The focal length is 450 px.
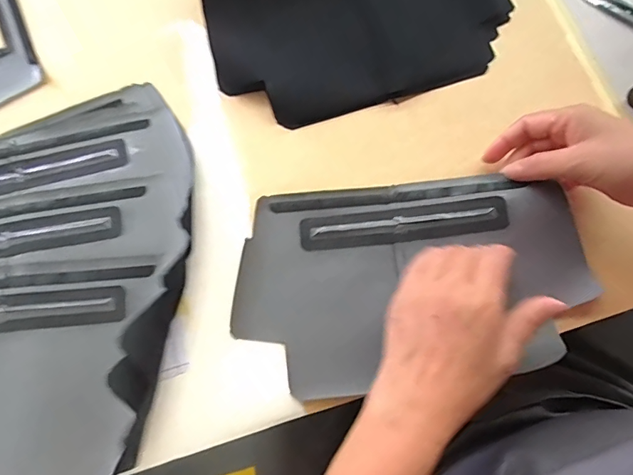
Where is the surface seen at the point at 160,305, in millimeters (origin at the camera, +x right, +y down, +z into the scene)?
(-120, 52, 352)

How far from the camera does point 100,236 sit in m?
0.39

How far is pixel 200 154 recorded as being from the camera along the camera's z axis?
0.42 meters

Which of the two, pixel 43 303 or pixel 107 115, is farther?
pixel 107 115

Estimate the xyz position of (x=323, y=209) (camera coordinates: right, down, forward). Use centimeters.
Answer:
(0.7, -2.5, 39.5)

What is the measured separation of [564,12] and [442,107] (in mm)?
174

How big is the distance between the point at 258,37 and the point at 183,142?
12.1cm

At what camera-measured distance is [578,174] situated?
0.35 metres

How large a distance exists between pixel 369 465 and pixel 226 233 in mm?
213

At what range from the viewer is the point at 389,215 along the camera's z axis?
389mm

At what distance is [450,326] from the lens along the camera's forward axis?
28.7cm

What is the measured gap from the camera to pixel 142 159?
40.9cm

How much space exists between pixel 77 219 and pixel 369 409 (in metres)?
0.29

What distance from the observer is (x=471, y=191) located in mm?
388

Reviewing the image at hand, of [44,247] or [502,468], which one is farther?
[44,247]

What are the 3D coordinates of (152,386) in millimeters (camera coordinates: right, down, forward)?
(-122, 111, 342)

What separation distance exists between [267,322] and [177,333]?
0.07 meters

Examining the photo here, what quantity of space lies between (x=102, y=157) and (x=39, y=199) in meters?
0.06

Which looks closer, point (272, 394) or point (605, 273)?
point (272, 394)

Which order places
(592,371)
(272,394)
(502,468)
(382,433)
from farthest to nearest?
(592,371) > (272,394) > (502,468) > (382,433)

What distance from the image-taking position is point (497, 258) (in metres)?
0.31

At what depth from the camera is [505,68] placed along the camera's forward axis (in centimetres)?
42.3

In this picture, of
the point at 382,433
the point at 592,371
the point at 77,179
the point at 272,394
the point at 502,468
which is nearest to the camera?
the point at 382,433
